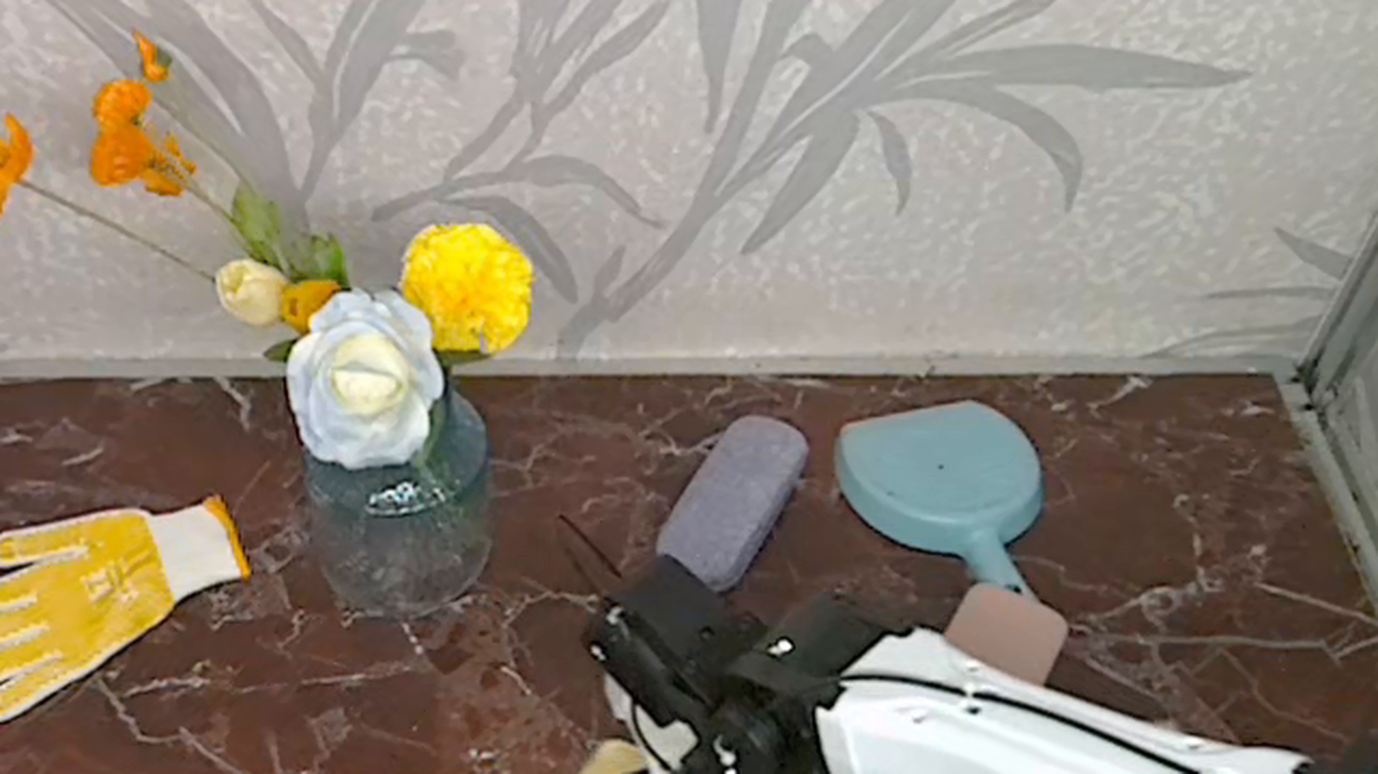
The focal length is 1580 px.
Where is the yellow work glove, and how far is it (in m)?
(63, 594), 1.095 m
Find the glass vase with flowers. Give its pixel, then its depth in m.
(398, 459), 0.786 m
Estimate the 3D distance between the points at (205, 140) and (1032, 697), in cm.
74.8
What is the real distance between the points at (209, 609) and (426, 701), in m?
0.170
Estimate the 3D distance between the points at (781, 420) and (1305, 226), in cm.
41.9
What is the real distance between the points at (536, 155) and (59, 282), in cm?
38.2
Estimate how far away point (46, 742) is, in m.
1.030
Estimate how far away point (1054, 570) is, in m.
1.109
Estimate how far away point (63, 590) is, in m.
1.097
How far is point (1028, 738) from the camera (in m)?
0.581
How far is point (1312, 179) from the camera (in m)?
1.147
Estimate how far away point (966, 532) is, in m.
1.121
